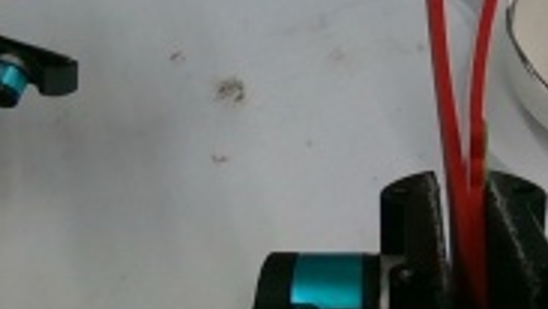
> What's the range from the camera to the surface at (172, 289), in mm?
The surface at (172, 289) sits about 345 mm away.
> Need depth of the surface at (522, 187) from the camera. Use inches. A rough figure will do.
That's 4 in.
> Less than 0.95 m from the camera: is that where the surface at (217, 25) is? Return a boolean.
True
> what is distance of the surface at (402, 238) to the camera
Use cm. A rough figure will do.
The camera is 9 cm from the surface at (402, 238).
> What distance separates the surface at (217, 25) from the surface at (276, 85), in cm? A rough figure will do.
8 cm
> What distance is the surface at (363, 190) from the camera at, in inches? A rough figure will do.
About 14 in from the camera.
